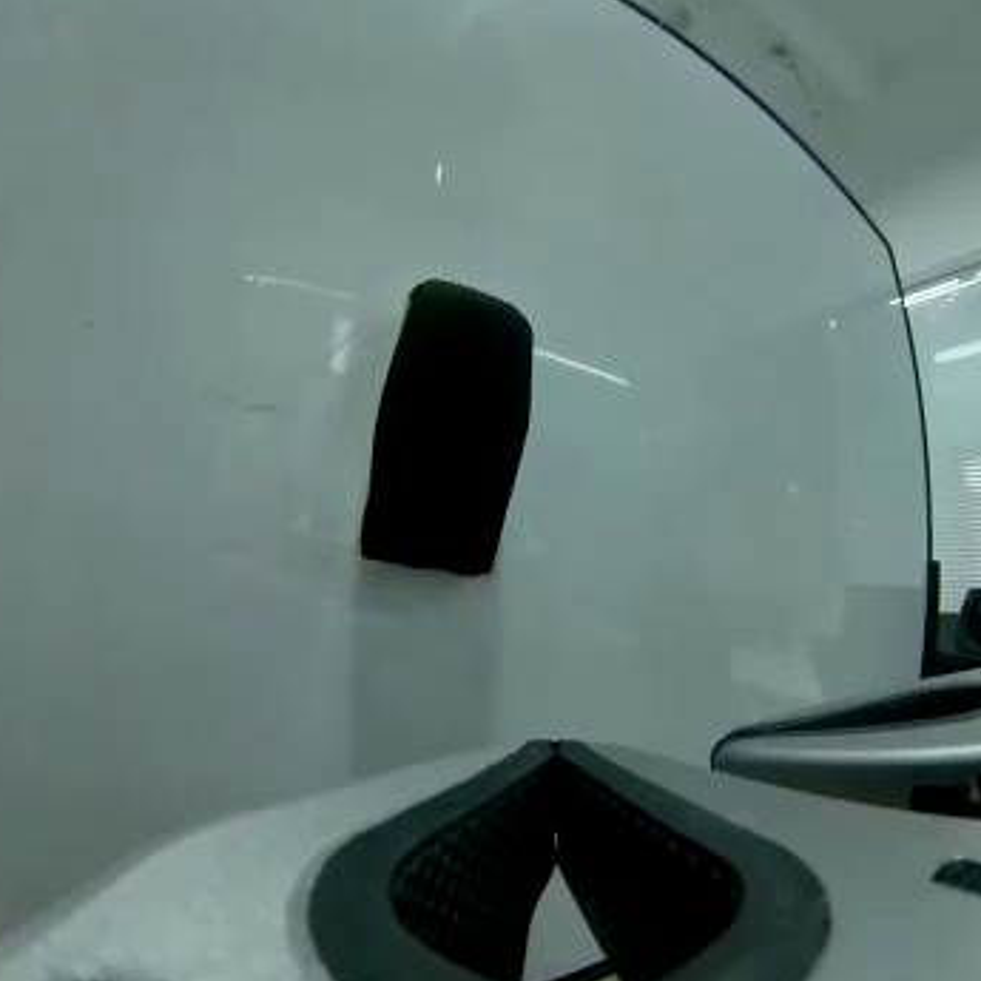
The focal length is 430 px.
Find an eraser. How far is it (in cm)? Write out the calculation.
Location: (450, 430)
Edges: (377, 412), (523, 448)
Span in pixels = √((523 - 377)² + (448 - 412)²) = 150 px
Real span ≈ 6.3 cm
Depth = focal length · real span / span in pixels = 430 · 6.3 / 150 = 18.1 cm
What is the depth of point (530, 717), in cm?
18.8
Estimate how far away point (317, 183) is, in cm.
14.6
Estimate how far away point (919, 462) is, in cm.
51.3
